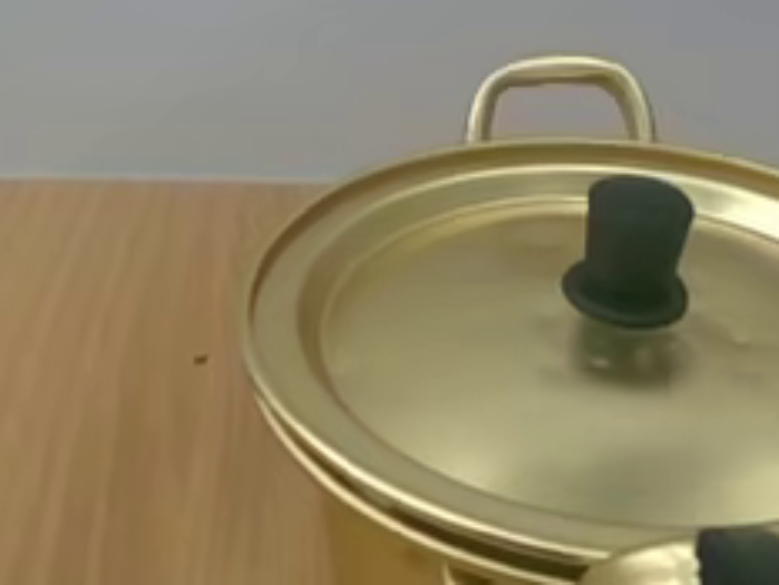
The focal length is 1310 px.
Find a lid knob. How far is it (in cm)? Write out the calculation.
Position in the image: (630, 285)
Endpoints: (615, 325), (658, 181)
Apparent size = √((658 - 615)² + (325 - 181)²) = 150 px
Physical size ≈ 3.2 cm
Depth = focal length × physical size / apparent size = 1310 × 3.2 / 150 = 27.9 cm
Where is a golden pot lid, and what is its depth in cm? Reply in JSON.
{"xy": [539, 366], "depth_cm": 26.7}
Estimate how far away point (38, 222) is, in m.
0.46
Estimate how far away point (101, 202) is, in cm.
47.0
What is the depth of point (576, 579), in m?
0.22
